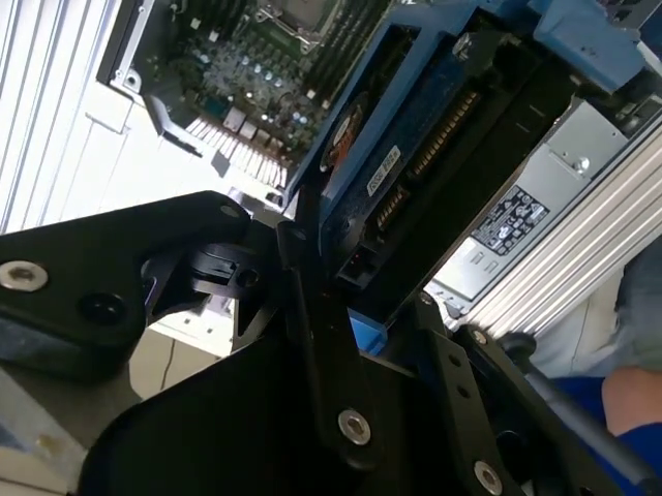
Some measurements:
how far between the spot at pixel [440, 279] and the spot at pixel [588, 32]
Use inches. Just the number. 14.2
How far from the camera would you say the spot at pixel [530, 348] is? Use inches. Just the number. 27.7
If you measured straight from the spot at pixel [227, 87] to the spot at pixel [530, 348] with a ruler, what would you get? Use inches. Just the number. 24.9
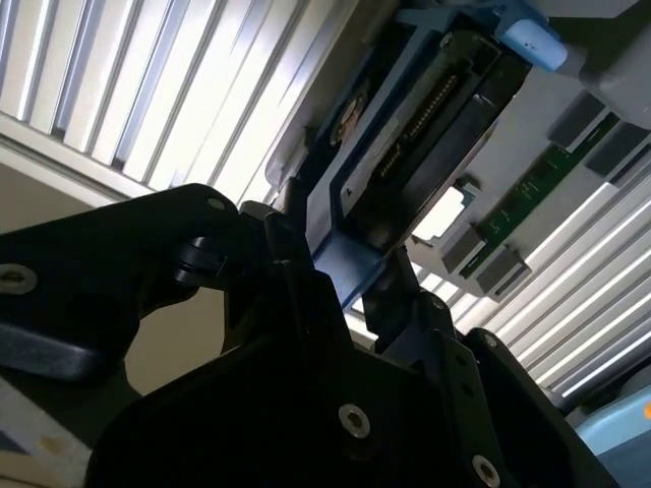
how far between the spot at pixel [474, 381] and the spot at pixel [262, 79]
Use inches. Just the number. 8.8
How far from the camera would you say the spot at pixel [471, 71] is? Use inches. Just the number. 4.2
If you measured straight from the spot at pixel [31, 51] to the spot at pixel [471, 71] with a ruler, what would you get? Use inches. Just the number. 10.4
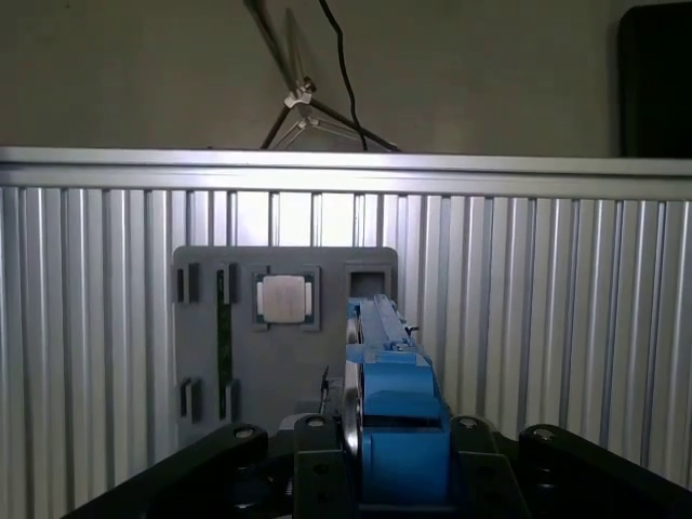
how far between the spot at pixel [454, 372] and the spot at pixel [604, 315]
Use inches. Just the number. 5.9
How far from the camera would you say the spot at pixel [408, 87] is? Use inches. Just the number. 46.5
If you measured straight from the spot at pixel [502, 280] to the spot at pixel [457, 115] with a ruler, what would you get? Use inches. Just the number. 36.0
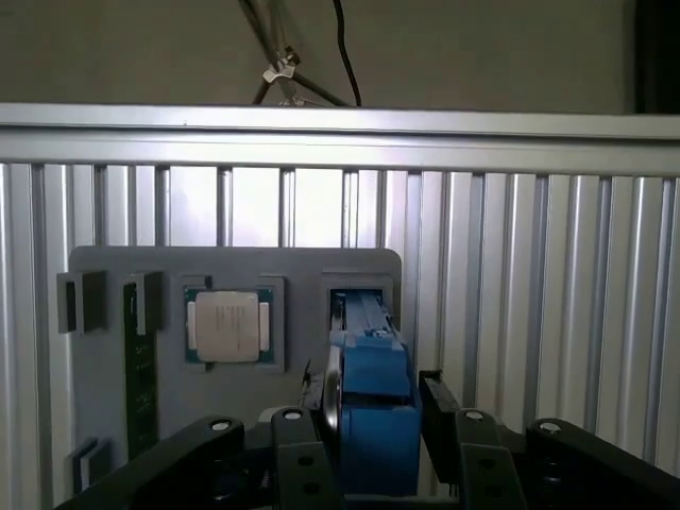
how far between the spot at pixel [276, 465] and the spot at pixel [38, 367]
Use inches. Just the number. 10.5
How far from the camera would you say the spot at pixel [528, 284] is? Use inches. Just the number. 10.4
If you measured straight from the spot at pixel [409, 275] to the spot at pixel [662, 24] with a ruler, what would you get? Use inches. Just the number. 45.8
